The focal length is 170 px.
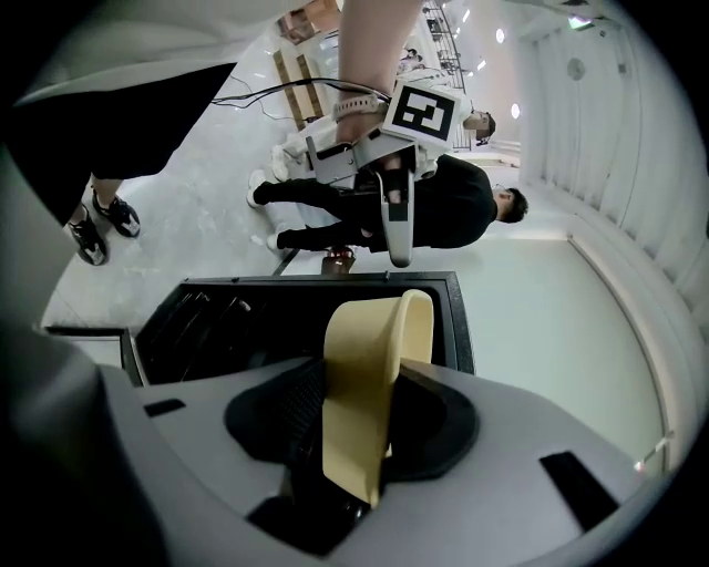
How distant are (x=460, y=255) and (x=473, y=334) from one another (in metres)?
0.62

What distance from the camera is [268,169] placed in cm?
107.0

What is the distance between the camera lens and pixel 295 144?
1.13m

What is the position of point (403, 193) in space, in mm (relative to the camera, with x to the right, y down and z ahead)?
(49, -86, 152)

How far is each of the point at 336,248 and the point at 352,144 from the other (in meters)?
0.97

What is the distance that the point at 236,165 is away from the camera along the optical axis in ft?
2.67

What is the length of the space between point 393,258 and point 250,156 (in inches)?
52.80

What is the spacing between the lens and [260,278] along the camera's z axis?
37.1 centimetres

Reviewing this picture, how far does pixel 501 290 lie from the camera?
2.632 ft

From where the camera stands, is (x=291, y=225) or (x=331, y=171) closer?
(x=331, y=171)

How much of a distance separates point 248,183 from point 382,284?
1.21 meters

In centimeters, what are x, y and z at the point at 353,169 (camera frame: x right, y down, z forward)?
(-0.1, -11.5, 15.6)

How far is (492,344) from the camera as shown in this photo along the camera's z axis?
62.7 cm

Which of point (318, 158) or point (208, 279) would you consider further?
point (208, 279)

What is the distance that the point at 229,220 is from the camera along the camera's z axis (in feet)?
2.76

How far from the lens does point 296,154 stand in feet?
3.99

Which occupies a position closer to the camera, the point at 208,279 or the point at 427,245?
the point at 208,279

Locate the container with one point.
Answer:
[370, 388]
